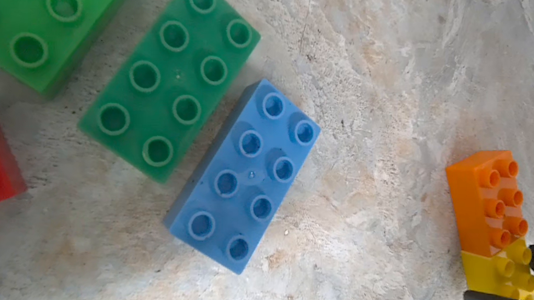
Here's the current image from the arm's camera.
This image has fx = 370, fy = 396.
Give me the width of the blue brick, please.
3.3 centimeters
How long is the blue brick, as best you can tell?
6.0 centimeters
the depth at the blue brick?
12.8 centimeters
